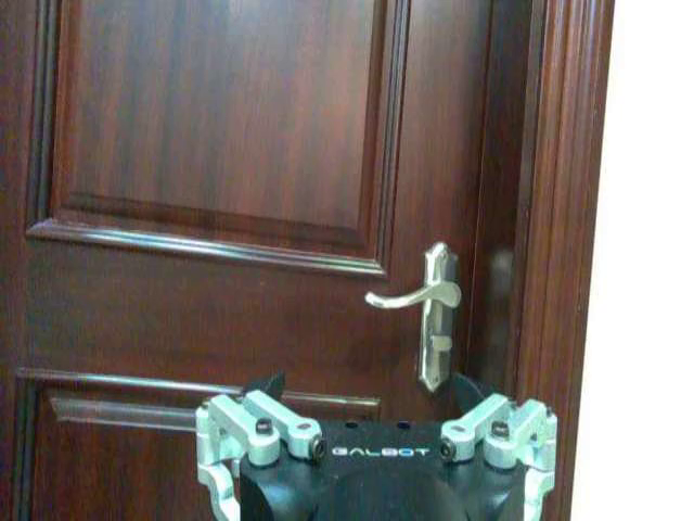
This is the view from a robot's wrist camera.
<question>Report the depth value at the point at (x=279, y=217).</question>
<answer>17.6 inches</answer>
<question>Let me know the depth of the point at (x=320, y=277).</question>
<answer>17.8 inches</answer>
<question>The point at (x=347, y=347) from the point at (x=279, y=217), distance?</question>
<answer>6.1 inches</answer>
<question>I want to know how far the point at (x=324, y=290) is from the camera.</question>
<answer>17.9 inches</answer>
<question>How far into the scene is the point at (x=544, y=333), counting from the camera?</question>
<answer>14.3 inches</answer>
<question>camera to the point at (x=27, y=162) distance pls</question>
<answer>16.2 inches</answer>
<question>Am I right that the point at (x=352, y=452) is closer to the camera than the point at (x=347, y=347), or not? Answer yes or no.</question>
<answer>yes</answer>
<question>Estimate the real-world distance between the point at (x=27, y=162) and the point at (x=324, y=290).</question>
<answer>14.7 inches</answer>
